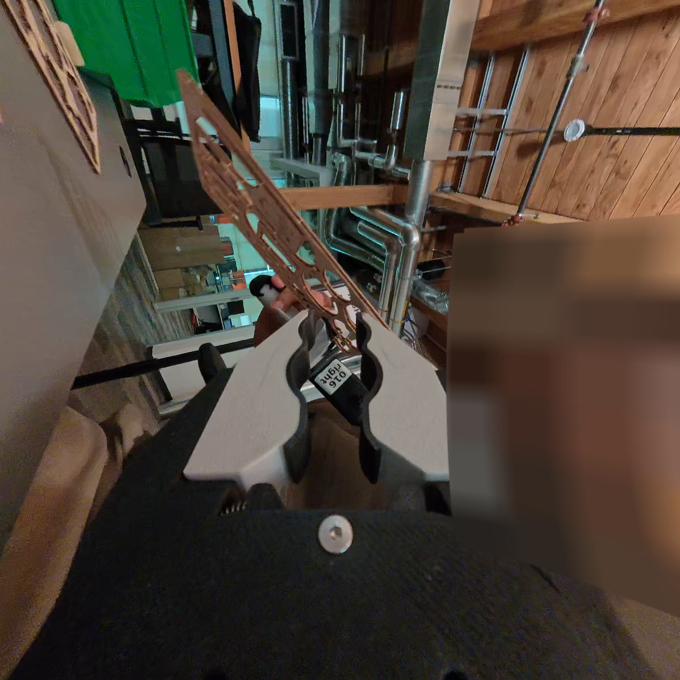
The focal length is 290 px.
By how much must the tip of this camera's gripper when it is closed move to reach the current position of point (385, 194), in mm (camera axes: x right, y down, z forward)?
(481, -1529, 2884)

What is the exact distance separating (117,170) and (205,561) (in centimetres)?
41.9

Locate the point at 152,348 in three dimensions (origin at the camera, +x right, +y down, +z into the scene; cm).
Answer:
(-186.3, 8.6, 283.4)

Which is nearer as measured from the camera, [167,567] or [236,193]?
[167,567]

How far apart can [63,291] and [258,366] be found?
134 mm

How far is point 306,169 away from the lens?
14.249 feet

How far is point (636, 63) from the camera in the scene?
5.854 ft

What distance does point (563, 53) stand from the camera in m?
2.113

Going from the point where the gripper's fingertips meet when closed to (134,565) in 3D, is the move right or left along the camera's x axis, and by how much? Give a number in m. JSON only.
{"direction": "left", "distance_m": 0.036}

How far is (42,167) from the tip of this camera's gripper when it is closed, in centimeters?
18.2

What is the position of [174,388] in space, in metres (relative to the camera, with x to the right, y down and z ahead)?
(-1.759, 0.514, 3.031)

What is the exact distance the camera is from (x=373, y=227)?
3168mm

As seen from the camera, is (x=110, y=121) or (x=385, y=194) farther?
(x=385, y=194)

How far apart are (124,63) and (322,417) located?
40.3 centimetres

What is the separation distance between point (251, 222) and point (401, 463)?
15.8 centimetres

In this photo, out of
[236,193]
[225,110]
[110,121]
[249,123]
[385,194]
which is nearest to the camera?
[236,193]

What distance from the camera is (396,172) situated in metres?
3.043

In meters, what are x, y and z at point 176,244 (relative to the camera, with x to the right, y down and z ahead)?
(-2.165, -1.267, 3.786)

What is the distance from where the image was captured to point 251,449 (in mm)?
69

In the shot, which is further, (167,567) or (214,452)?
(214,452)

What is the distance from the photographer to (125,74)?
0.272 metres

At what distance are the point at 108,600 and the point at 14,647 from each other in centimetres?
10.5

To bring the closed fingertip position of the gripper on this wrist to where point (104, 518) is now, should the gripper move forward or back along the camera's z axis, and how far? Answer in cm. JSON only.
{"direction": "back", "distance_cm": 9.7}

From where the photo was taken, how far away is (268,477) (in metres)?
0.066

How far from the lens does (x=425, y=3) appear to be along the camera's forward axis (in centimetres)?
209.4

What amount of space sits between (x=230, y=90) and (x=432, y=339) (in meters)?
3.201

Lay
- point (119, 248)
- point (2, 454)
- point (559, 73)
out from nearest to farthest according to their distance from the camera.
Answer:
point (2, 454), point (119, 248), point (559, 73)
